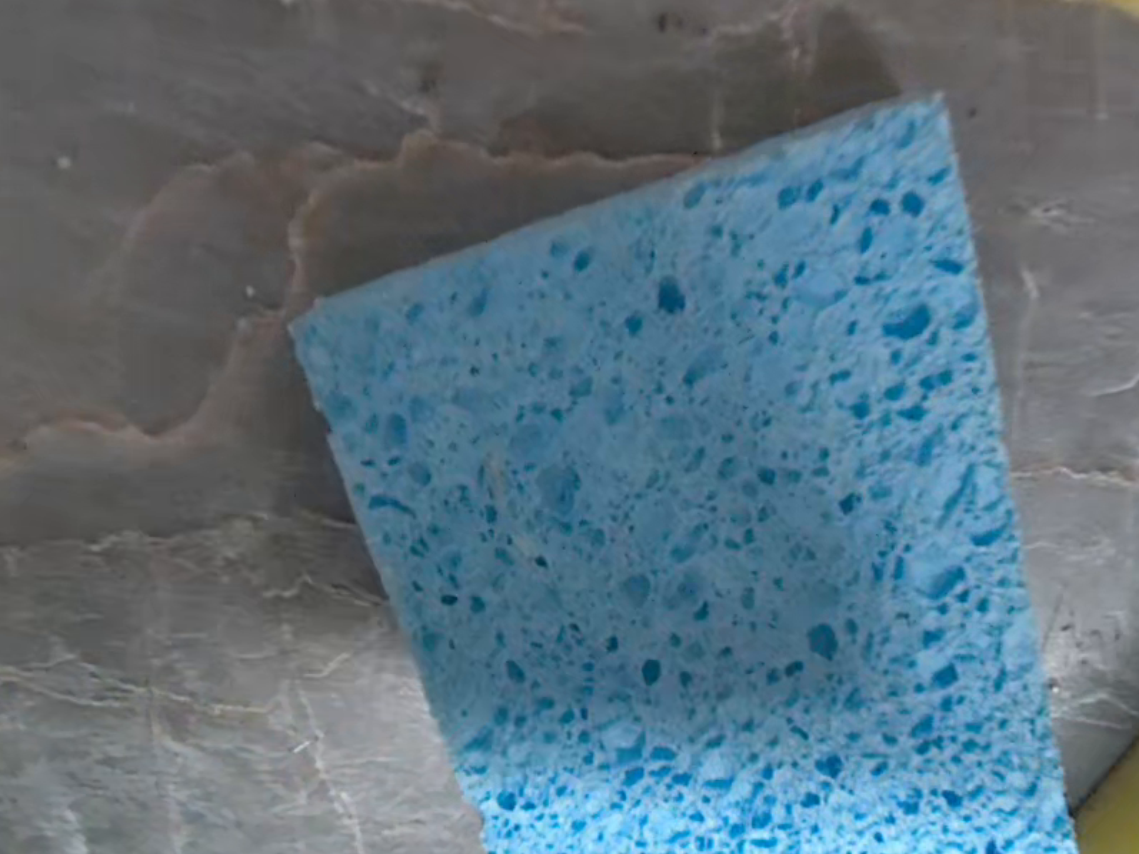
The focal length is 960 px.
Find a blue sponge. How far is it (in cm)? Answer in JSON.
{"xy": [663, 417], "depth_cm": 11.3}
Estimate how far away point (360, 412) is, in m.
0.109
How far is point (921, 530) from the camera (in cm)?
11.7
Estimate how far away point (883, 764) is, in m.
0.124
